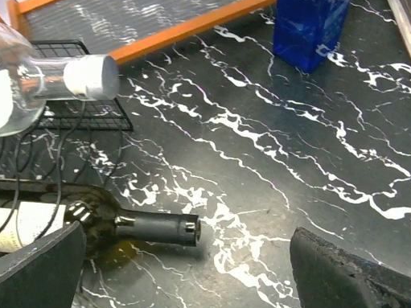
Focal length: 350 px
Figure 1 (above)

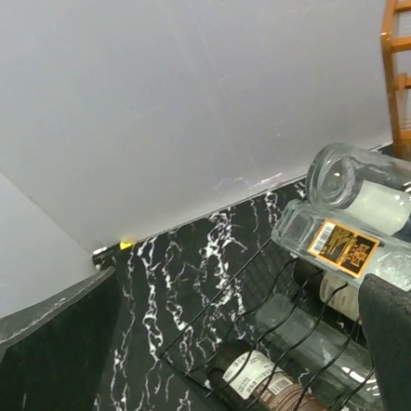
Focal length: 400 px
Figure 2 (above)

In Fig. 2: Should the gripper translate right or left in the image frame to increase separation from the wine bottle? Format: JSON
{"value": "left"}

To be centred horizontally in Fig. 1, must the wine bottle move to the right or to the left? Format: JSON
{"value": "right"}

